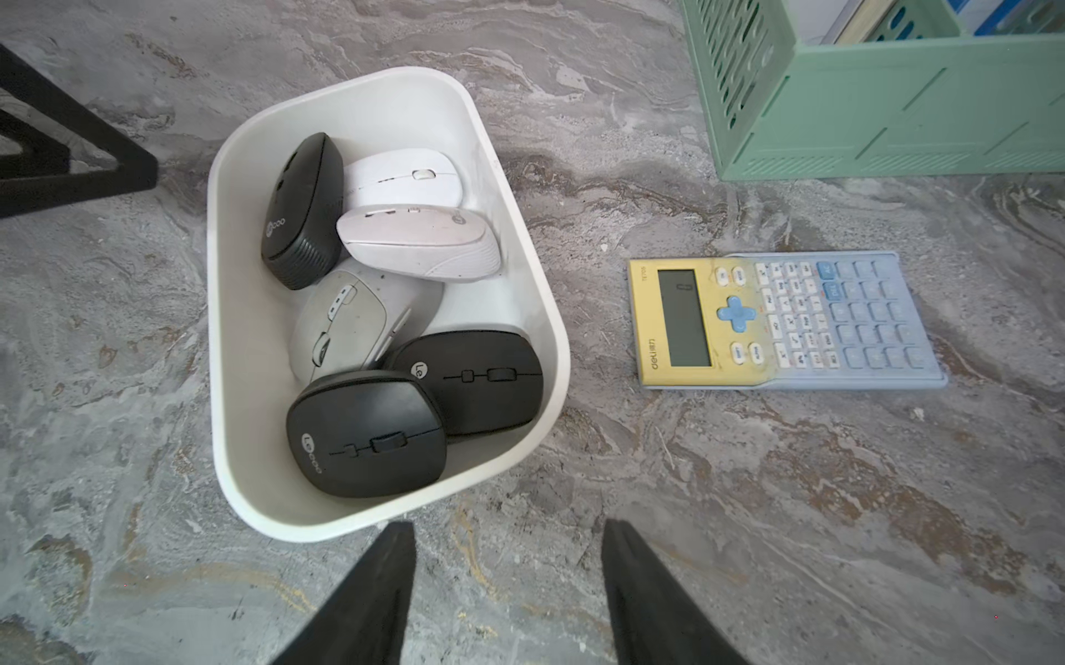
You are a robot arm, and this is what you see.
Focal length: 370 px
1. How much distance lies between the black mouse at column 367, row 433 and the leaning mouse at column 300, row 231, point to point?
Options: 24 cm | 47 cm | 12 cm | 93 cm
12 cm
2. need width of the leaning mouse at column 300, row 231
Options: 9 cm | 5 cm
5 cm
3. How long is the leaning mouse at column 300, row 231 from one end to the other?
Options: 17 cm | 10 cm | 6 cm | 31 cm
10 cm
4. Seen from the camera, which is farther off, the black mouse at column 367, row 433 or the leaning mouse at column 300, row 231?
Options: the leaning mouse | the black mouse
the leaning mouse
